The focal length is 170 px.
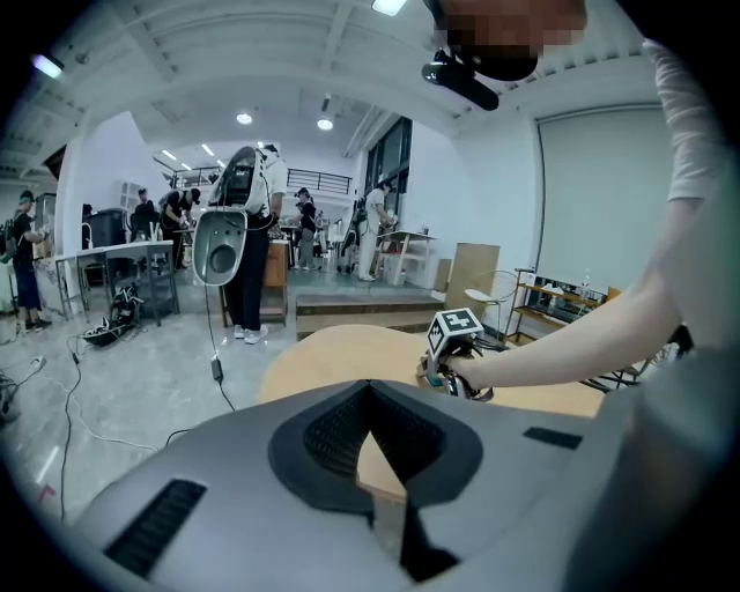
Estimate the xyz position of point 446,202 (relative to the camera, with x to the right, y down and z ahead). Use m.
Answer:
(1.157, -1.364, 2.265)

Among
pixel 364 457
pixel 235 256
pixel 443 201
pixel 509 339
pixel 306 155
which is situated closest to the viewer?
pixel 364 457

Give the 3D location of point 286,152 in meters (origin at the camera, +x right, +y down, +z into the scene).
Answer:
(-2.796, -4.935, 4.678)

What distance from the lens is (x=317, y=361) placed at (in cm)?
41.7

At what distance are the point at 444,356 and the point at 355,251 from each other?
3.056 metres

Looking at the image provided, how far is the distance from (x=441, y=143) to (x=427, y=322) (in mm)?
2812

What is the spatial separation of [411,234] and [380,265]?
3.340 ft

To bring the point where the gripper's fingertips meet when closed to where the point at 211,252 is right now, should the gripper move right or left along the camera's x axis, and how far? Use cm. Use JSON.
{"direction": "left", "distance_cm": 90.7}

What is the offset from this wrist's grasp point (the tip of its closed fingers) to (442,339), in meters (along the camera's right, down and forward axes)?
(0.119, 0.021, 0.172)

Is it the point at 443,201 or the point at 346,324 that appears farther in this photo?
the point at 443,201

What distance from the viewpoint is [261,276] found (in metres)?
1.100

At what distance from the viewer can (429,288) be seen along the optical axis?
2.526 m

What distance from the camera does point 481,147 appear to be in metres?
1.574

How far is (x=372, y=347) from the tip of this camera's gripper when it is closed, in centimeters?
41.5

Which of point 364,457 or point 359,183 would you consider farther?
point 359,183

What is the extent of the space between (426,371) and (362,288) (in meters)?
1.762

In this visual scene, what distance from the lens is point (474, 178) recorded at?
1.772m

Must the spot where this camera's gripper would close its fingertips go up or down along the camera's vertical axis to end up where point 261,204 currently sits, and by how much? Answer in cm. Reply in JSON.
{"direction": "up", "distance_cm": 62.5}

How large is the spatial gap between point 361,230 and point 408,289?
108.0 centimetres

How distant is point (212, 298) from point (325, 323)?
1.261m

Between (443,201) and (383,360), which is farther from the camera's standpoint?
(443,201)

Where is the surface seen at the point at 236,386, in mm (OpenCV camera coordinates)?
(-712, 495, 756)

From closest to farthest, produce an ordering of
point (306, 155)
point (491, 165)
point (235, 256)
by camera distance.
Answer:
1. point (235, 256)
2. point (491, 165)
3. point (306, 155)

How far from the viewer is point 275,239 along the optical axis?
4.227 ft

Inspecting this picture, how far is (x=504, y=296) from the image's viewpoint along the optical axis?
158.9cm

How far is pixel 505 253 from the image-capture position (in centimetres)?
154.8

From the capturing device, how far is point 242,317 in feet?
3.908
